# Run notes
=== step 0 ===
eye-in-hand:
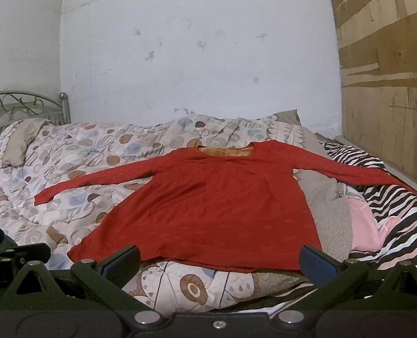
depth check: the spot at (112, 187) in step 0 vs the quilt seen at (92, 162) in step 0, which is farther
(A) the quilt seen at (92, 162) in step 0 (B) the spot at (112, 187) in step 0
A
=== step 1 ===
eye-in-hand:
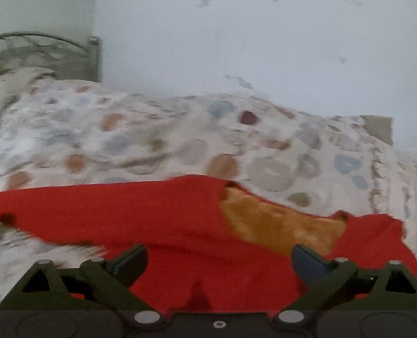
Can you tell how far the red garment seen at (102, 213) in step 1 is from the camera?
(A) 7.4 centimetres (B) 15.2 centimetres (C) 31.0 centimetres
C
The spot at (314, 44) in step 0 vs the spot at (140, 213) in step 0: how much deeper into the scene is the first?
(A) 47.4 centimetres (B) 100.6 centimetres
B
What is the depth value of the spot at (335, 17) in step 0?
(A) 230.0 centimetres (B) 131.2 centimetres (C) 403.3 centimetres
B
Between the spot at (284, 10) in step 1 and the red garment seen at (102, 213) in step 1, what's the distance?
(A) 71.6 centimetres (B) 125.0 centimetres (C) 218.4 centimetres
B
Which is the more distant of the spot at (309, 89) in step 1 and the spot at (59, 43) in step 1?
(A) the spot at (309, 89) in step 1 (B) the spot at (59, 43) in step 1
B
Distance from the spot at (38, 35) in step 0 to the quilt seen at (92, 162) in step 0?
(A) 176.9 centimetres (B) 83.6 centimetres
A
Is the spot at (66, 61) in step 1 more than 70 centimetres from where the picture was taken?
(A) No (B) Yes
B
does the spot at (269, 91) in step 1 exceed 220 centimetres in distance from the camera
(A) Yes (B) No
B
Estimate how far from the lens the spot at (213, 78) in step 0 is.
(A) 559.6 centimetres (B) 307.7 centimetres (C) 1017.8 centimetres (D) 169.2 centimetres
D
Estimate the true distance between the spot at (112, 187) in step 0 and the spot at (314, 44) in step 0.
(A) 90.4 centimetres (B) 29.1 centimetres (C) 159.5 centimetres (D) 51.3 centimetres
C
